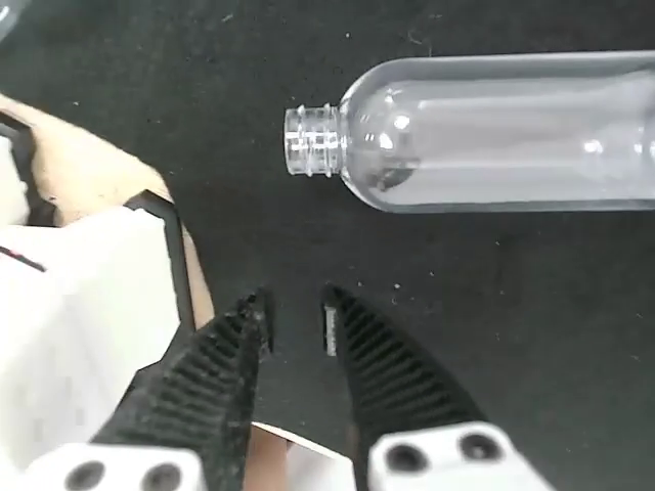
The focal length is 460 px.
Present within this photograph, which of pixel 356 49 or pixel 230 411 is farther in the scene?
pixel 356 49

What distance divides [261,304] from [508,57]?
99mm

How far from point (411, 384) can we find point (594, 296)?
0.11 m

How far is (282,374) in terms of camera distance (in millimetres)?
196

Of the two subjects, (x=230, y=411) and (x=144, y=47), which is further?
(x=144, y=47)

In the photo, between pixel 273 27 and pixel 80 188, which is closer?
pixel 273 27

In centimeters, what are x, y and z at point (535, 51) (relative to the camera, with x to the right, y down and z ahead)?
(6.2, -5.5, 13.6)

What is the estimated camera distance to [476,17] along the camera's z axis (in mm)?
133

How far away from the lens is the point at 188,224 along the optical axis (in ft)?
0.54

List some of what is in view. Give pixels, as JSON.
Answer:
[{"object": "uncapped bottle", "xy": [491, 134]}]

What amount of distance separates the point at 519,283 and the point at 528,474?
0.11 metres

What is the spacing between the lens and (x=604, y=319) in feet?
0.58

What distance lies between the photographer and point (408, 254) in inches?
6.61

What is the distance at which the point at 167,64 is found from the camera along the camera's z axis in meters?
0.14

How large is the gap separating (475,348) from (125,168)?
0.483 feet

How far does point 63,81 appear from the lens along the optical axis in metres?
0.14

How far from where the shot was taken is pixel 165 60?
0.14 metres

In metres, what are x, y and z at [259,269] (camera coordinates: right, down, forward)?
(-0.023, 0.011, 0.173)
